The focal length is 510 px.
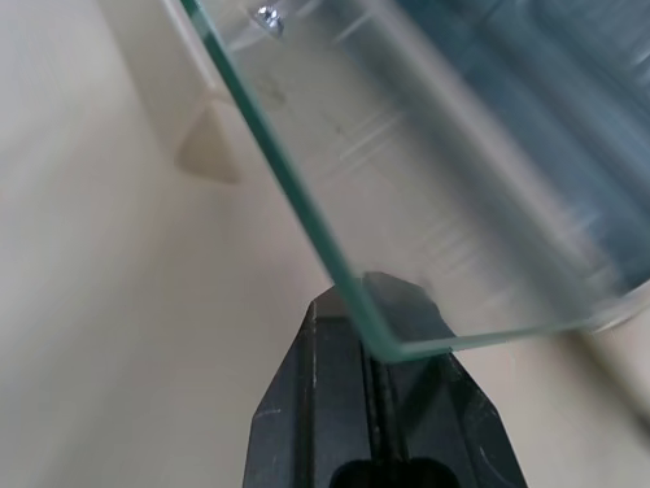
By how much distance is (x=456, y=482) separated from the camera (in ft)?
0.189

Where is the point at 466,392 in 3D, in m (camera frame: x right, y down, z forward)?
(0.019, 0.020, 0.068)

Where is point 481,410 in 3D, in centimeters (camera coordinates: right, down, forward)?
(2.1, 2.2, 6.6)

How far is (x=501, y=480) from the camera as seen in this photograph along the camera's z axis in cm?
5.9

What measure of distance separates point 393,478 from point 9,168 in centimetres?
15.1

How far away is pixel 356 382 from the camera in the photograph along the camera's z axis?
0.215ft

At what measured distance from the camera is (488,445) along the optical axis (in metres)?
0.062

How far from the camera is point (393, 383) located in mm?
66

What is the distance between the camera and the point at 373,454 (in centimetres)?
5.9

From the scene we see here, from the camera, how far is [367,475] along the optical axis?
59 mm

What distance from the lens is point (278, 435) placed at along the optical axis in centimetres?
6.2

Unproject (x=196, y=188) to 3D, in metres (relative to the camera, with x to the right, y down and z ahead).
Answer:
(-0.044, -0.019, 0.177)

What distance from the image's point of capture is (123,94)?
0.199 meters
